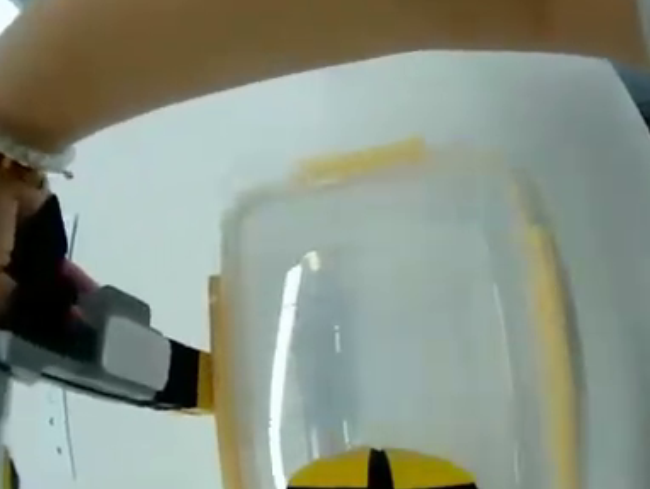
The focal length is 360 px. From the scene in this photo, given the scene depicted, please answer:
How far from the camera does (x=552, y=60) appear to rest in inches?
9.23

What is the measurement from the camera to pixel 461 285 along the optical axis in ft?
0.663

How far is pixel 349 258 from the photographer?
0.758 ft

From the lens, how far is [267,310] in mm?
238

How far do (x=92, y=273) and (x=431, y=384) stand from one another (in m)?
0.336

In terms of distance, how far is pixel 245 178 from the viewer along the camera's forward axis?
0.282 meters

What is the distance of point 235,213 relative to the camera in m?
0.274

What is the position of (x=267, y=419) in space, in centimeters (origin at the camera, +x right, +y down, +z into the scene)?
(-4.0, 11.2, 21.3)

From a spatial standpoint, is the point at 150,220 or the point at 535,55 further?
the point at 150,220

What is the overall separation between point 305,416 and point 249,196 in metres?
0.165

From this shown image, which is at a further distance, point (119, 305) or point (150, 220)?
point (150, 220)

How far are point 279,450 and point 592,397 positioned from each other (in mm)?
200

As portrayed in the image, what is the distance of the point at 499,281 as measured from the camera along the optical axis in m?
0.195

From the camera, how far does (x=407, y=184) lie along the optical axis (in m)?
0.235

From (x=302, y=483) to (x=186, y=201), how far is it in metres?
0.266

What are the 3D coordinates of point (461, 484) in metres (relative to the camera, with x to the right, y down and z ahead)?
(0.032, 0.058, 0.068)

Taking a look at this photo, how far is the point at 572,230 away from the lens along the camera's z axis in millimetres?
189

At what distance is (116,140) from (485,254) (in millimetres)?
425

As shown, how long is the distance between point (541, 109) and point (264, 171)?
0.721ft

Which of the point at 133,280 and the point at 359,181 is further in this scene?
the point at 133,280

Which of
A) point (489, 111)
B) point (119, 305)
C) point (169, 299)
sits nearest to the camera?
point (119, 305)

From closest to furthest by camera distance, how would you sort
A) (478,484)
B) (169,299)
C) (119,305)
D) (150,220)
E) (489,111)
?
1. (119,305)
2. (478,484)
3. (489,111)
4. (169,299)
5. (150,220)

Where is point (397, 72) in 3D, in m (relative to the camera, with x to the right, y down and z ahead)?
(0.056, -0.146, 0.273)
